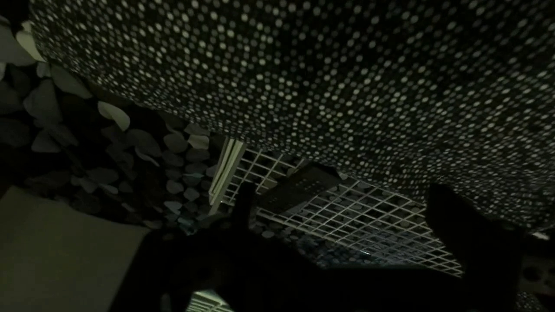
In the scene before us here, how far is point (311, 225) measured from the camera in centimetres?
56.0

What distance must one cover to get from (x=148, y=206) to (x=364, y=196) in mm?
831

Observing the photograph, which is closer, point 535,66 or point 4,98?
point 535,66

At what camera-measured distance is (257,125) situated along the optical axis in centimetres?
27.7

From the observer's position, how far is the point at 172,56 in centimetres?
22.5

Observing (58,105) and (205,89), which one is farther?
(58,105)

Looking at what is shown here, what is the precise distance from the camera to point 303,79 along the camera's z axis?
0.222m

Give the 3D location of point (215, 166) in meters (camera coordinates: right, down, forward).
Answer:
(-0.154, 0.021, 0.764)

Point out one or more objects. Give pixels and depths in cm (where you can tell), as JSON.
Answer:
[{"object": "dark remote", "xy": [299, 188], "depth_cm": 41.4}, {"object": "white wire bottom rack", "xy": [359, 212]}]

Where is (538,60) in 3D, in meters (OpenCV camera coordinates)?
(0.165, -0.062, 0.204)

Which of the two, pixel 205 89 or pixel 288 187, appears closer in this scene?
pixel 205 89

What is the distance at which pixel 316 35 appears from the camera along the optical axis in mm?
195

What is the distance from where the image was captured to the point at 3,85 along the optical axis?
0.570 metres

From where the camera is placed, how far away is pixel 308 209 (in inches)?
20.06

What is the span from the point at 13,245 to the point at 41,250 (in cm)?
9.8

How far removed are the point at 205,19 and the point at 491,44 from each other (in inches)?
6.99

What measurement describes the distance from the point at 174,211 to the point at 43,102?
1.718ft

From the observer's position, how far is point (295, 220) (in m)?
0.560
